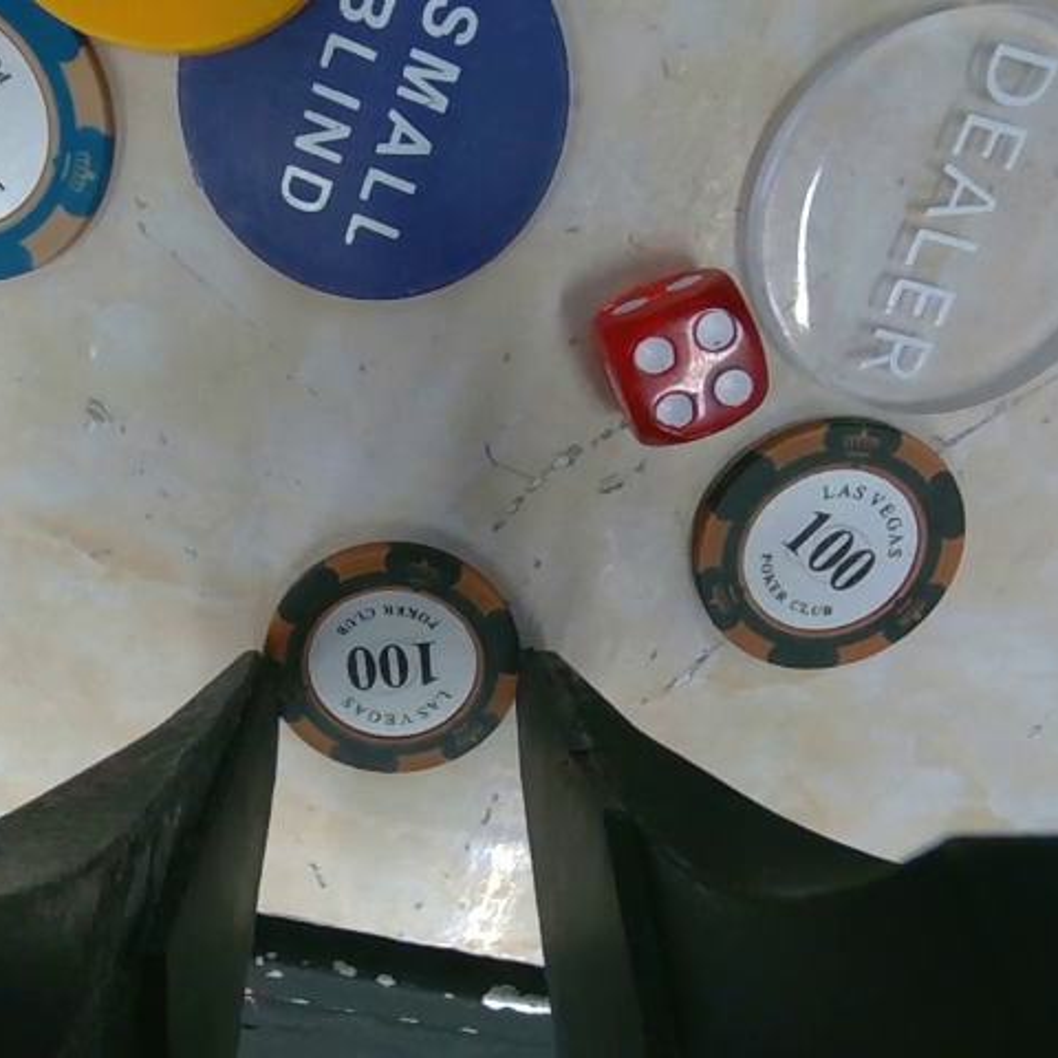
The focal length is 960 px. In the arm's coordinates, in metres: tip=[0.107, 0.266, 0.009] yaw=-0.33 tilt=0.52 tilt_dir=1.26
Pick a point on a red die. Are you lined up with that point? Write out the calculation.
Red die: pixel (677, 331)
Where the gripper would land: (402, 666)
Offset right in the image: about 0.033 m
Offset up in the image: about 0.055 m
Image right, in the arm's axes = (cos(yaw), sin(yaw)) = (cos(-0.33), sin(-0.33)) = (0.946, -0.324)
Image up, in the arm's axes = (-sin(yaw), cos(yaw)) = (0.324, 0.946)
Move = offset right * image right + offset up * image up = 0.033 * (0.946, -0.324) + 0.055 * (0.324, 0.946) = (0.049, 0.041) m
Target = tip + move = (0.107, 0.266) + (0.049, 0.041) = (0.156, 0.307) m
Distance to move = sqrt(0.049^2 + 0.041^2) = 0.064 m
Lined up (within 0.02 m)? 0.064 >= 0.02, so no
